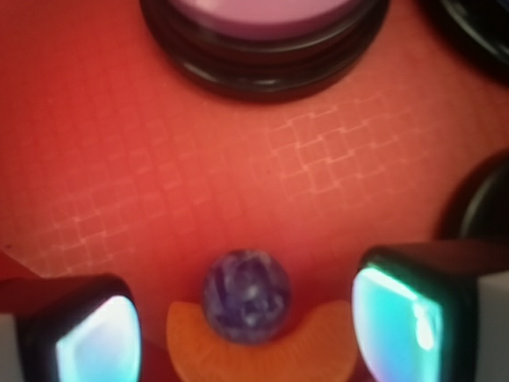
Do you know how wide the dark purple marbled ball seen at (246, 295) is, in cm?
2.4 cm

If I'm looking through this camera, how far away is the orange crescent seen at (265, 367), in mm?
82 mm

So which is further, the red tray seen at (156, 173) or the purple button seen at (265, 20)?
the red tray

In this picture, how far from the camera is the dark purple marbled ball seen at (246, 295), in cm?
7.6 cm

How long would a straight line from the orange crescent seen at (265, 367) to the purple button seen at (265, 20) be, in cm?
9.3 cm

